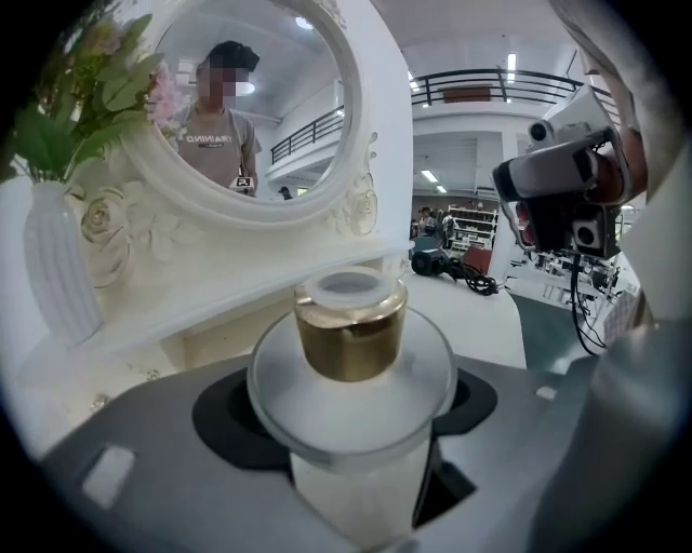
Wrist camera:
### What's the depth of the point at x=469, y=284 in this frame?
14 inches

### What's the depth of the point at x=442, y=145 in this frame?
86 inches

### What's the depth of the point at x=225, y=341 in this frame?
7 inches

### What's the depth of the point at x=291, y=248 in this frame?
12 inches

